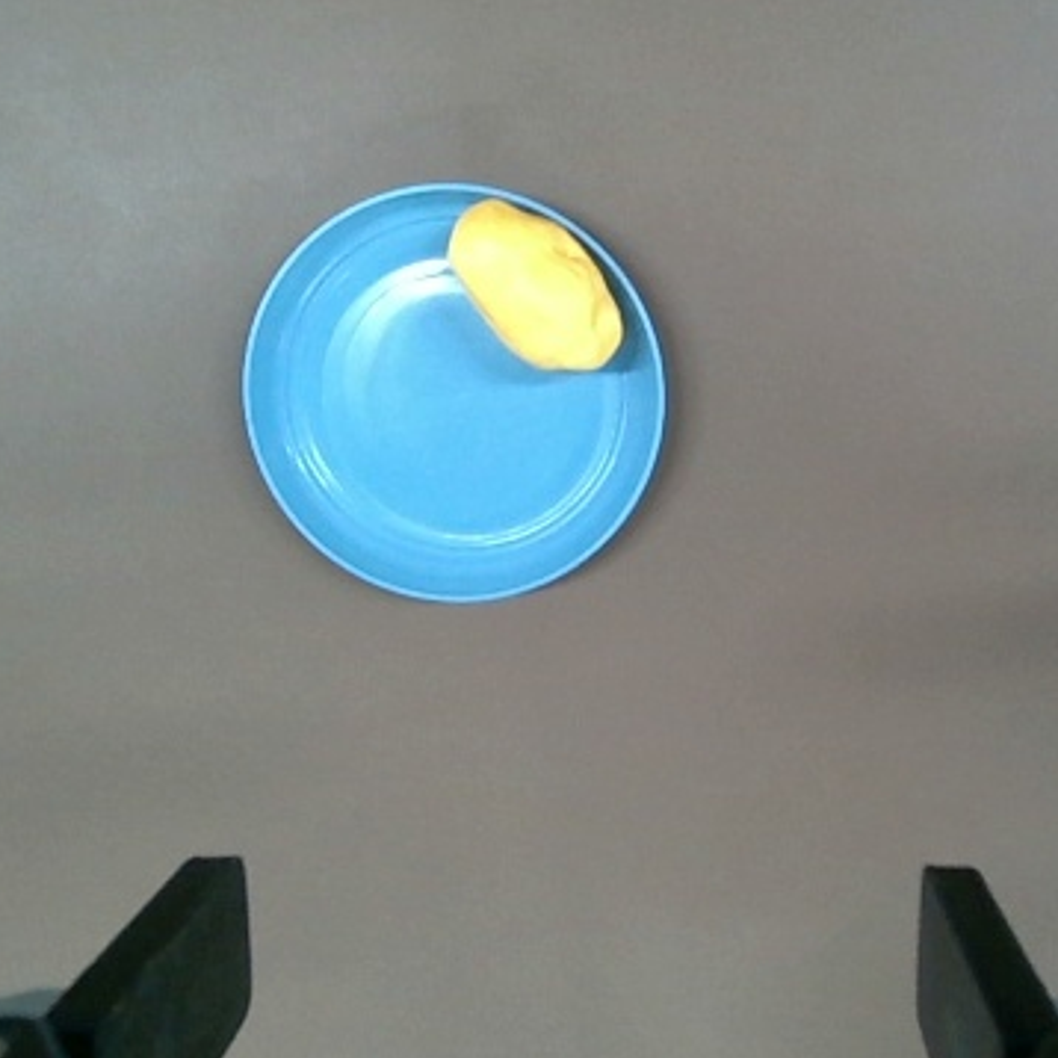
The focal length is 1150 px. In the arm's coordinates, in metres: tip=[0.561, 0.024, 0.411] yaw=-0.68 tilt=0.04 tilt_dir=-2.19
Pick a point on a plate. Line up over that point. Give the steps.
Plate: pixel (447, 468)
Going straight down, the gripper lands at: (636, 471)
Error right in the picture ≈ -0.093 m
Error up in the picture ≈ 0.002 m
Picture right, in the arm's axes = (cos(yaw), sin(yaw)) = (cos(-0.68), sin(-0.68)) = (0.778, -0.629)
Picture up, in the arm's axes = (-sin(yaw), cos(yaw)) = (0.629, 0.778)
Move = error right × picture right + error up × picture up = -0.093 × (0.778, -0.629) + 0.002 × (0.629, 0.778) = (-0.071, 0.060) m
Target = tip + move = (0.561, 0.024) + (-0.071, 0.060) = (0.490, 0.084) m
Length of the move = √((-0.071)² + 0.060²) = 0.093 m
Lined up to begin with (within 0.02 m)? 0.093 ≥ 0.02, so no
